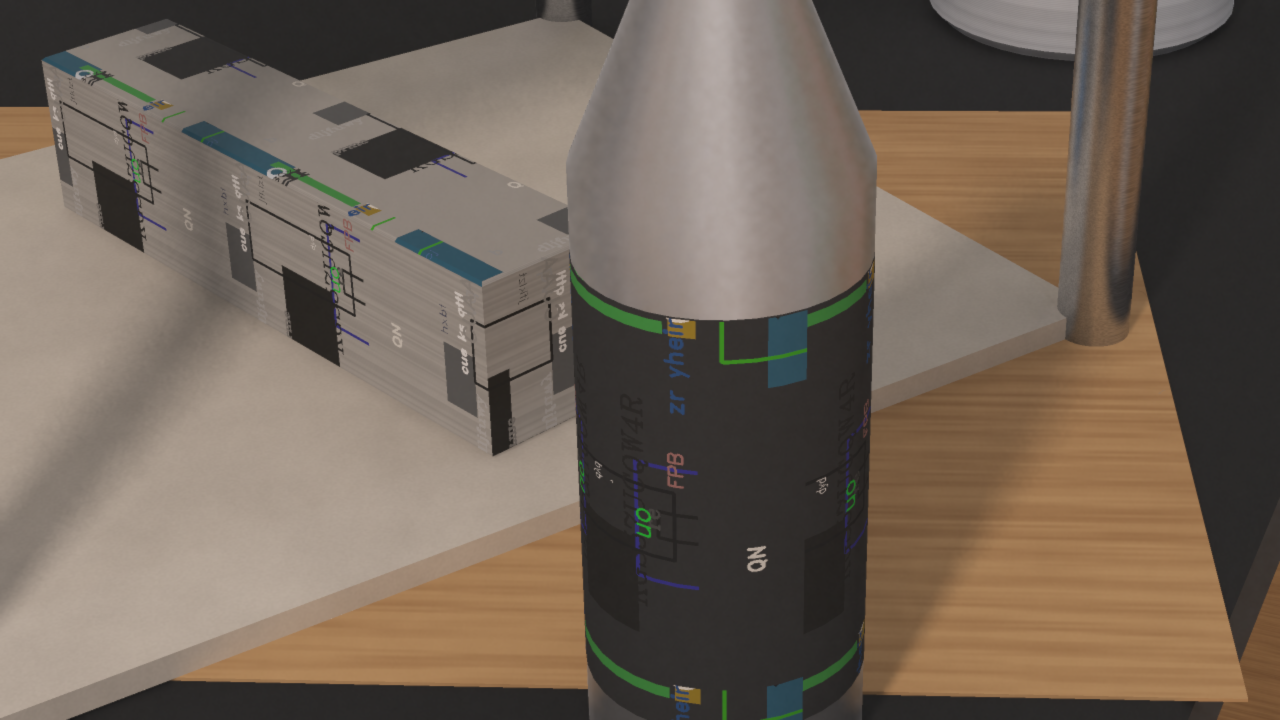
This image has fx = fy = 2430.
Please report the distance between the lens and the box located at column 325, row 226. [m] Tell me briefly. Close to 0.560 m.
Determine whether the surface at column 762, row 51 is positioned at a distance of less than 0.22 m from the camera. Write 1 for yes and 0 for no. 0
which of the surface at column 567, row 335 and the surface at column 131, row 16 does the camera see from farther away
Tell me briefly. The farther one is the surface at column 131, row 16.
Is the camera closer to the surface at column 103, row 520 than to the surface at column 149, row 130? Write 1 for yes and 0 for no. 1
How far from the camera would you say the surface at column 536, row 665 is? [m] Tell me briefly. Maybe 0.486 m.
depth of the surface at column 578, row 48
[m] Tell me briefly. 0.750 m, roughly.
